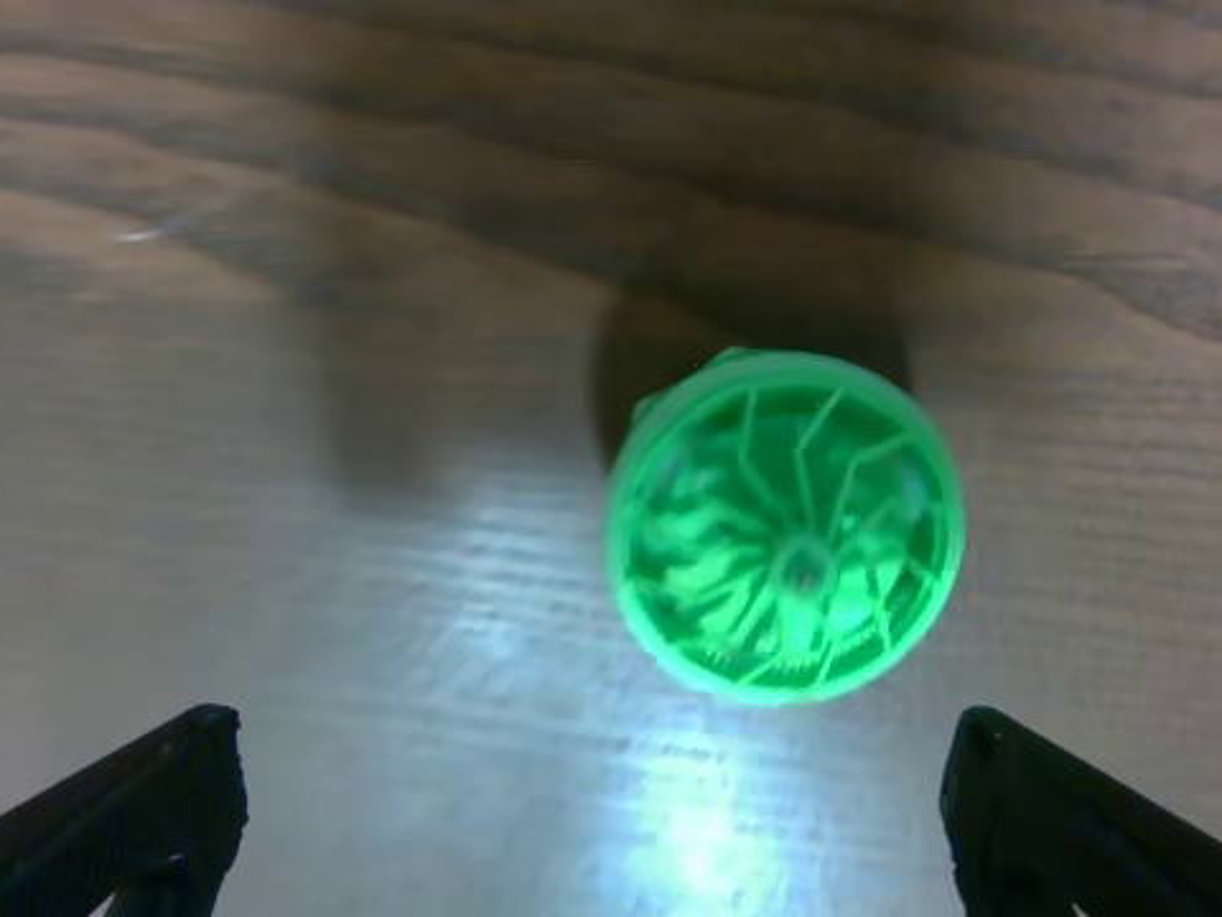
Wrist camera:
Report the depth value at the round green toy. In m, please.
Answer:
0.110 m
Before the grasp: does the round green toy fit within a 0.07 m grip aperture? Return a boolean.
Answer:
true
